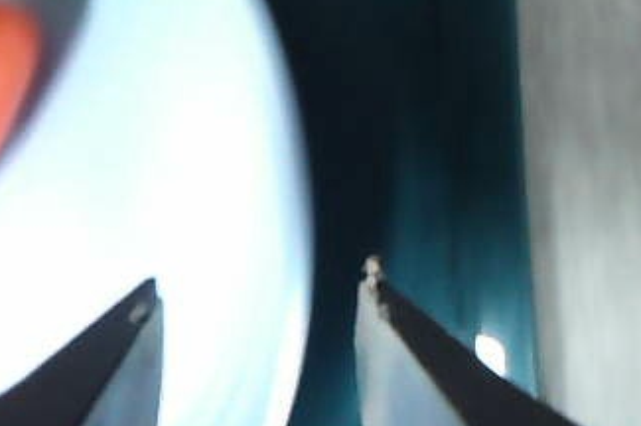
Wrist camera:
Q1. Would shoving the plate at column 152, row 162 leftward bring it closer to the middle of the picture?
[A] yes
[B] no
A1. B

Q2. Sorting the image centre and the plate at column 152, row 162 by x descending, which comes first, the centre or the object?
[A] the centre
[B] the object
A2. A

